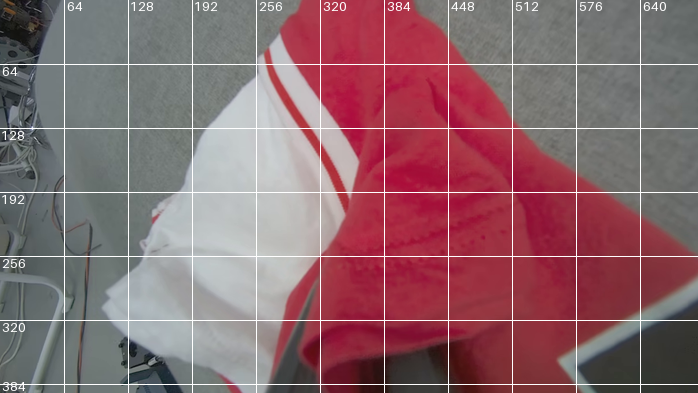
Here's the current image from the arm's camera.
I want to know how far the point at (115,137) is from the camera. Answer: 19.7 centimeters.
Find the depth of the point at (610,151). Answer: 7.5 centimeters.
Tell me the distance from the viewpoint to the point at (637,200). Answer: 7.2 centimeters.
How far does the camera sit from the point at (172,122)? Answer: 16.3 centimeters.
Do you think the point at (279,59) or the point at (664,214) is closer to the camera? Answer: The point at (664,214).
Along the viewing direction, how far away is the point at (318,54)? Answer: 10.7 centimeters.
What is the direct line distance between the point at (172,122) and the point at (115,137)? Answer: 7.1 centimeters.
